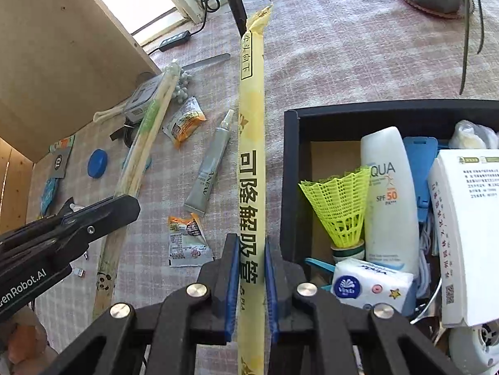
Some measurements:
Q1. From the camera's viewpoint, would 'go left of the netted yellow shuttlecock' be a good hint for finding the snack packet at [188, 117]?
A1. Yes.

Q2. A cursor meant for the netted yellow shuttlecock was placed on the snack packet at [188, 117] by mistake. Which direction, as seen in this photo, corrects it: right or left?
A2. Right.

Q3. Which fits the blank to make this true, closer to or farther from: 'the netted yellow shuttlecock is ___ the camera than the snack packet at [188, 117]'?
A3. Closer to.

